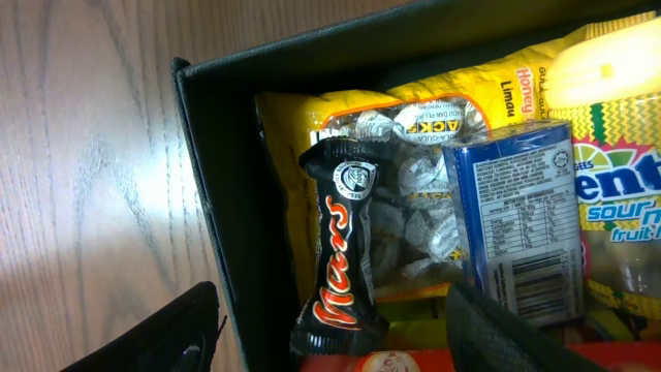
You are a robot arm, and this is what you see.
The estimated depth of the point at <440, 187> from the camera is 5.4 in.
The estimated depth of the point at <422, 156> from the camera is 5.4 in.
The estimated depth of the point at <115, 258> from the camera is 8.5 in.
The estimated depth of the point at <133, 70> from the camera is 7.7 in.
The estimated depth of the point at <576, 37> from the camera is 5.3 in.
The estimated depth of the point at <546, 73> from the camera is 4.9 in.
